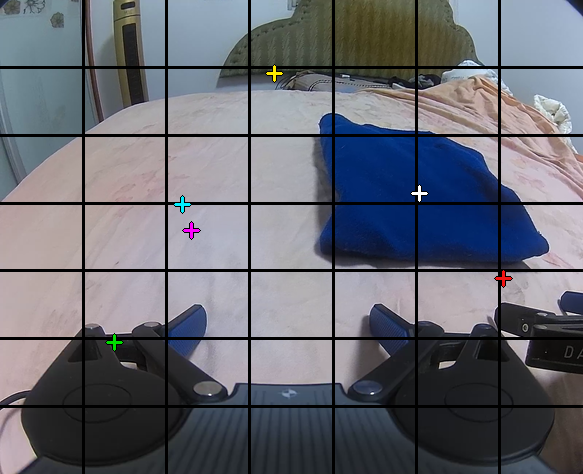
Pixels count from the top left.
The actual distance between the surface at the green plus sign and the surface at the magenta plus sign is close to 13cm.
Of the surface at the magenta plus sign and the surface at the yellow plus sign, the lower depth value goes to the surface at the magenta plus sign.
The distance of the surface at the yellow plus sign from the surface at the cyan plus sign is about 140cm.
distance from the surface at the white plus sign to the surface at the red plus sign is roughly 10cm
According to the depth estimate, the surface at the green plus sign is 8cm from the camera.
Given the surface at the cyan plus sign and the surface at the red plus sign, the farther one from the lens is the surface at the cyan plus sign.
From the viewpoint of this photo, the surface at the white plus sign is 20cm away.
